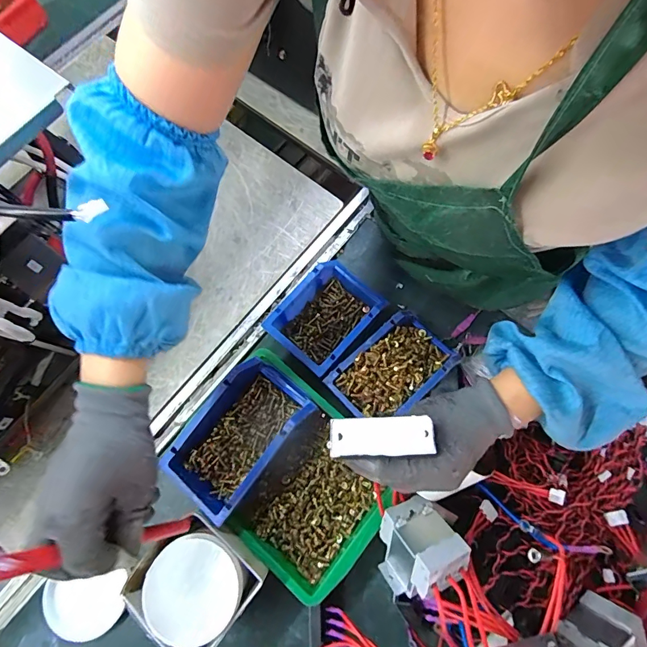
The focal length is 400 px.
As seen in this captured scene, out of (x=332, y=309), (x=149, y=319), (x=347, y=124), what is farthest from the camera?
(x=332, y=309)

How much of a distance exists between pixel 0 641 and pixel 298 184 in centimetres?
74.0

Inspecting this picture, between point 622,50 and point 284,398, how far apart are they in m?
0.421

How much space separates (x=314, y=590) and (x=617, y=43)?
51.5cm

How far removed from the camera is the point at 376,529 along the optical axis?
0.450m

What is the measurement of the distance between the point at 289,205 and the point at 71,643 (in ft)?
2.176

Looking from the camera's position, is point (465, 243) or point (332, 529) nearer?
point (465, 243)

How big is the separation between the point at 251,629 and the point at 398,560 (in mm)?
216

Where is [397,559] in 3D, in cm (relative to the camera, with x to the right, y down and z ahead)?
(7.9, 25.0, 42.4)

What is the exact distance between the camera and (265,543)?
1.522ft

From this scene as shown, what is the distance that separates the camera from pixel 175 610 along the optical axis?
17.68 inches

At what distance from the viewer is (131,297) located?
28.6 centimetres

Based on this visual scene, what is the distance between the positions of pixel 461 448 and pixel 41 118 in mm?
443

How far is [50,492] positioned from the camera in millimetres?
278

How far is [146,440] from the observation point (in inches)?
12.42

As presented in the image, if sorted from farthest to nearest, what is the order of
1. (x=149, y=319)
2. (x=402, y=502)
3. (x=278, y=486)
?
(x=278, y=486) > (x=402, y=502) > (x=149, y=319)

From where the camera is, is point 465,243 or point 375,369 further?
point 375,369

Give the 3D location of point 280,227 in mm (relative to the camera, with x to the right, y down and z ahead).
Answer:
(-72, -162, 665)

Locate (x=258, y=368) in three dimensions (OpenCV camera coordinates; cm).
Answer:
(-7.9, 5.4, 48.7)

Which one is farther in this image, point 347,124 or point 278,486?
point 278,486

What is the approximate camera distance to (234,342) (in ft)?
2.006

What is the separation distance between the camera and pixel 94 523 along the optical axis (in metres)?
0.272

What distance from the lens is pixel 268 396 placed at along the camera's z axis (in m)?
0.491
